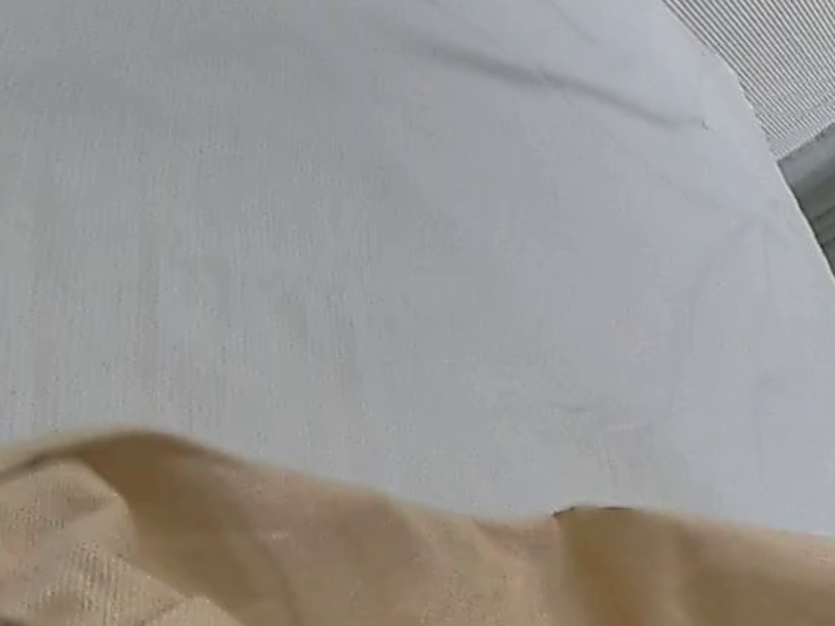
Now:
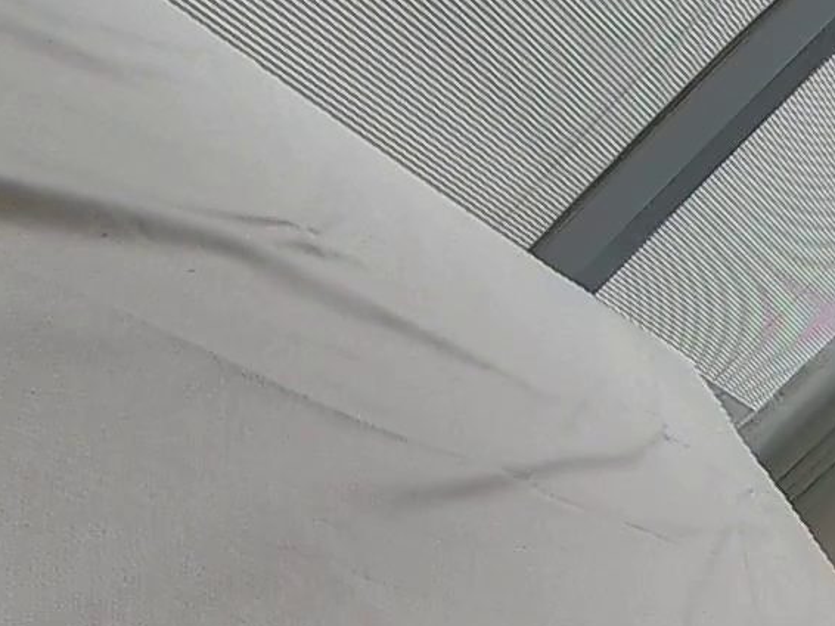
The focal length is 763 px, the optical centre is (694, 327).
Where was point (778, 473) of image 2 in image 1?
[806, 206]
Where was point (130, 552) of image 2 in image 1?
out of view
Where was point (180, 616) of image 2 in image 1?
[160, 56]
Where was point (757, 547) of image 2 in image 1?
[776, 250]
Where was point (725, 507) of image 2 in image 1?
[750, 205]
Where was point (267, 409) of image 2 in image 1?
out of view
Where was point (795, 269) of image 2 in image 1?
out of view
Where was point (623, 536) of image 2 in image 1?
[646, 180]
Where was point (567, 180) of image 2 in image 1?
out of view
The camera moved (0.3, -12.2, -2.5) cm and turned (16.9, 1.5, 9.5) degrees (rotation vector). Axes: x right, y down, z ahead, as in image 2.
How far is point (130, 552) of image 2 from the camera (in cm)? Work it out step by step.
Match in image 1: out of view, so can't triangulate
Estimated depth ≈ 28.9 cm
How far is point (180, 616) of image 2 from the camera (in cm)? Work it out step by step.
Match in image 1: (160, 56)
Lens distortion: too large to triangulate
Estimated depth ≈ 28.9 cm
